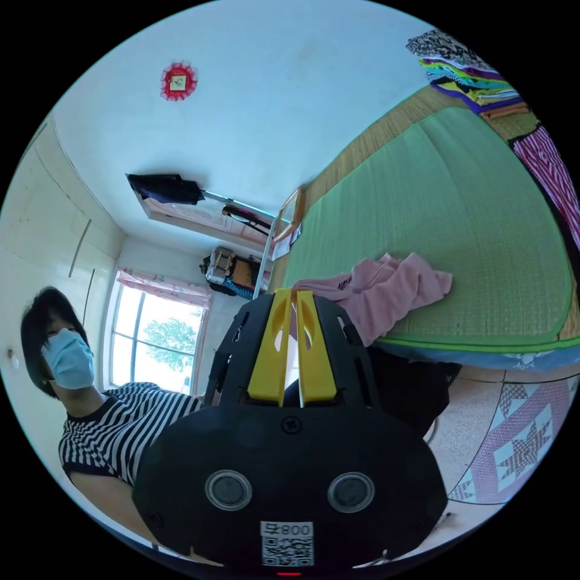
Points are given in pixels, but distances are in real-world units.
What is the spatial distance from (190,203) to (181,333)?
3.026 meters

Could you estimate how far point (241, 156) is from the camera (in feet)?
3.326

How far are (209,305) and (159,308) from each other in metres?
1.247

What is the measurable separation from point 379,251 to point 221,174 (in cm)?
147.2

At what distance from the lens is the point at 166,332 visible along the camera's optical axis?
317.7 centimetres

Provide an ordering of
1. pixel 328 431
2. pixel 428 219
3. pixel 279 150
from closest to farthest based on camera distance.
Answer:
pixel 328 431, pixel 428 219, pixel 279 150

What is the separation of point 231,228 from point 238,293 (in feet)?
4.635

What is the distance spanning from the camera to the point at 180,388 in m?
3.180

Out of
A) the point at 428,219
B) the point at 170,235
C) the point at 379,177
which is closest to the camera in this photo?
the point at 428,219

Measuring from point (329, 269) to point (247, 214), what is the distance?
1370 mm

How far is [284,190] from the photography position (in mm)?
1343

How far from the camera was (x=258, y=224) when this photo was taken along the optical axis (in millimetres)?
1746

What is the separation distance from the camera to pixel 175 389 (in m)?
3.040

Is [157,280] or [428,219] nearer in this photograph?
[428,219]

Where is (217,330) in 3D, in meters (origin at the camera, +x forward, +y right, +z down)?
(3.522, -1.672, 0.800)

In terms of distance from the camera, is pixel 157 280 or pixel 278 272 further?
pixel 157 280

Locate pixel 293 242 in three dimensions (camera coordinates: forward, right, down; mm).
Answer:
(1244, 3, -388)

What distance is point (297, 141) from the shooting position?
85.0 cm

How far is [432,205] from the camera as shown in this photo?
0.346 meters

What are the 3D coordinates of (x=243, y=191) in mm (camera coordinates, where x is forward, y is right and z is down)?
(1432, -474, -986)

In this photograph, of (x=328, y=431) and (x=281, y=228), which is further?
(x=281, y=228)

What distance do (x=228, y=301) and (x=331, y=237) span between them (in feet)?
10.797

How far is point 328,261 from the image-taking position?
0.783 metres
